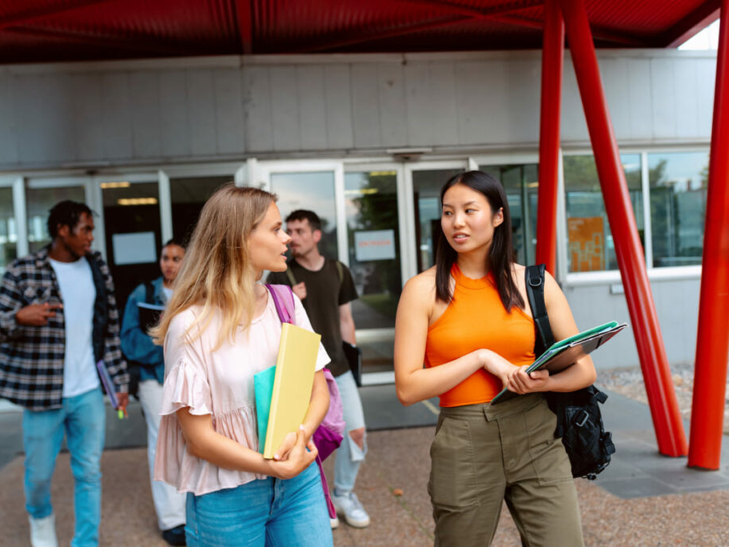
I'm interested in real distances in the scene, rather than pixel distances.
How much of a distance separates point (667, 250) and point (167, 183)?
266 inches

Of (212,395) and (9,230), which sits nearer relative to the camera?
(212,395)

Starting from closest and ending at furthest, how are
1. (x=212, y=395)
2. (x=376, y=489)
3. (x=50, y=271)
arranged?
1. (x=212, y=395)
2. (x=50, y=271)
3. (x=376, y=489)

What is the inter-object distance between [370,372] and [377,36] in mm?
4211

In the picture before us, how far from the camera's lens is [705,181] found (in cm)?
900

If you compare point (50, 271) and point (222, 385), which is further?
point (50, 271)

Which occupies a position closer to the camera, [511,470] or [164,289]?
[511,470]

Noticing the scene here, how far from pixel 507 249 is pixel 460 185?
0.94 ft

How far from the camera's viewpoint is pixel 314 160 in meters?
8.05

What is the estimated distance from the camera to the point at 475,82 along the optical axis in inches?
323

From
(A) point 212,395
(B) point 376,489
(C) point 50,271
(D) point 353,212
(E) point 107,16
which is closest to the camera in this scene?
(A) point 212,395

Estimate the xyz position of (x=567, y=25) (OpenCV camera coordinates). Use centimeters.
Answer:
(183, -224, 582)

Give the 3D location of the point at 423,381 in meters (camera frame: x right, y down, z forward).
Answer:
(0.19, 0.35, 2.11)

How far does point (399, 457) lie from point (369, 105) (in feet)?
14.7

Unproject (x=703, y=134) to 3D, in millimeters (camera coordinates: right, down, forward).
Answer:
(4598, -1879, 8738)

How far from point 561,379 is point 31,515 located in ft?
10.4

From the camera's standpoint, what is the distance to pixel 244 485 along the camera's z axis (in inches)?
75.2

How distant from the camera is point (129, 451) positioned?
19.7ft

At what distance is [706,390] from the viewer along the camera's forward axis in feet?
15.1

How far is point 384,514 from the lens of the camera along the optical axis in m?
4.17

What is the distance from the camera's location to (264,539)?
196 cm

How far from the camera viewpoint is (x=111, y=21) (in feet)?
23.1

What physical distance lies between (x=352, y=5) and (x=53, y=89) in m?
3.70
